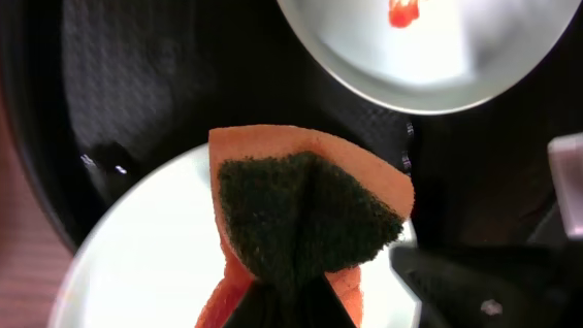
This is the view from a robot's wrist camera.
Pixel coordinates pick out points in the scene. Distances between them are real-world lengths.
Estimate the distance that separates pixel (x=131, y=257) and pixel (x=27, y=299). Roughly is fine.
Best guess: 6cm.
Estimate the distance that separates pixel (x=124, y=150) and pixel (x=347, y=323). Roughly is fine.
Best guess: 14cm.
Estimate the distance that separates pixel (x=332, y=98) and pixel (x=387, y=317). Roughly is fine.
Best guess: 15cm.
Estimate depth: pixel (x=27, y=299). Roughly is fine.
Maybe 17cm.
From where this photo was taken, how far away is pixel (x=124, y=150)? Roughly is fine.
Depth: 16cm.
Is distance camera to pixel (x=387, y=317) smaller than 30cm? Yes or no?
yes
